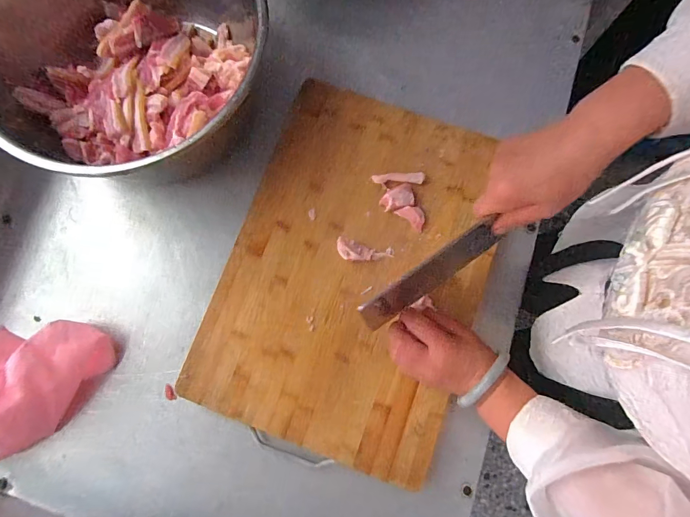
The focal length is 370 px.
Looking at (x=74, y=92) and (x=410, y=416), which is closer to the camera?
(x=410, y=416)

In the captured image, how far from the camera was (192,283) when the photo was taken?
0.478 m

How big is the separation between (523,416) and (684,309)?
0.200m

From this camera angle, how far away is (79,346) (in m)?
0.429

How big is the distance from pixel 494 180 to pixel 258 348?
1.031 ft

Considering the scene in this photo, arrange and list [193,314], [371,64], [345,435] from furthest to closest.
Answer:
[371,64], [193,314], [345,435]

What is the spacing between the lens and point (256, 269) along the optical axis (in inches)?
17.70

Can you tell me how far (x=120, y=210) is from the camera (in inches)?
19.03

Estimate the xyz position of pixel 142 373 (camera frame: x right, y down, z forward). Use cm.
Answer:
(-25.4, 14.4, 45.3)

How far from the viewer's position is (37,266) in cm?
48.3

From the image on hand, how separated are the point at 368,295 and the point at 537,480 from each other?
241mm

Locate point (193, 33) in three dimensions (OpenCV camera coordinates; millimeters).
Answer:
(-220, -326, 536)

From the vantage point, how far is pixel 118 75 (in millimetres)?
450

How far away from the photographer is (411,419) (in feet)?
1.388

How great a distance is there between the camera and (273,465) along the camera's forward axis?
0.438 metres

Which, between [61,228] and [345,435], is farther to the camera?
[61,228]

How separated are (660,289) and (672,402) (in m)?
0.062

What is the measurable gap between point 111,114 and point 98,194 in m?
0.114

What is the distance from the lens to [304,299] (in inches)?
17.64

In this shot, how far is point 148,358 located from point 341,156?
35.8 centimetres

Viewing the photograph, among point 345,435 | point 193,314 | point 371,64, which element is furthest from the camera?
point 371,64

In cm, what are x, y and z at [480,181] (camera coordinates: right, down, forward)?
(17.4, -9.9, 47.8)

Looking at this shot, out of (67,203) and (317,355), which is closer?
(317,355)
